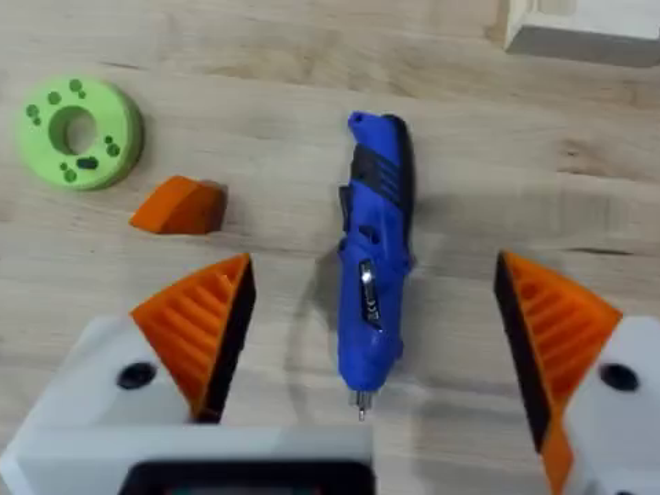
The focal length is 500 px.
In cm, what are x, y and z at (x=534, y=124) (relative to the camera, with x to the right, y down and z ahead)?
(16.0, -9.6, 38.2)

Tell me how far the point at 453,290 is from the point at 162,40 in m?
0.305

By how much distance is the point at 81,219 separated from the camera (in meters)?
0.418

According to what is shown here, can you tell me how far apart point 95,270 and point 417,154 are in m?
0.273

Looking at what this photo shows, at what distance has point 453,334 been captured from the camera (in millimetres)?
391

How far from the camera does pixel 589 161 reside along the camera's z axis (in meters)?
0.378

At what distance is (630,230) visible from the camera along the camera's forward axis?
1.235 ft

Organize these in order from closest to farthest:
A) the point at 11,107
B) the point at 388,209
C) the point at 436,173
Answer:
1. the point at 388,209
2. the point at 436,173
3. the point at 11,107

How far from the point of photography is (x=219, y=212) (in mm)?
405

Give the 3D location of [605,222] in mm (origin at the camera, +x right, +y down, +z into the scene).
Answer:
(215, -20, 378)

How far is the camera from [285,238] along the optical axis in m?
0.402

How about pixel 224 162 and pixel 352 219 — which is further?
pixel 224 162

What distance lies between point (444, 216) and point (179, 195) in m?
0.196

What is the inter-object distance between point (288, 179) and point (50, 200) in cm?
19.2

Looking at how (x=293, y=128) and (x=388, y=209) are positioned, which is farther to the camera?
(x=293, y=128)

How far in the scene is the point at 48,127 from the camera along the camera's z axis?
39.8cm

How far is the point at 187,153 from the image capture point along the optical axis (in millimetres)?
409

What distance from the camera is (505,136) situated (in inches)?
15.13

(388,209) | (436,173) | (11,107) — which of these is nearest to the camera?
(388,209)

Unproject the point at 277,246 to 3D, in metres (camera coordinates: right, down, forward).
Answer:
(-0.042, -0.001, 0.403)

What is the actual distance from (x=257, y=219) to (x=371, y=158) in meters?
0.106

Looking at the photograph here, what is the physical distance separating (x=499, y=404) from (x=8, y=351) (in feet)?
1.297
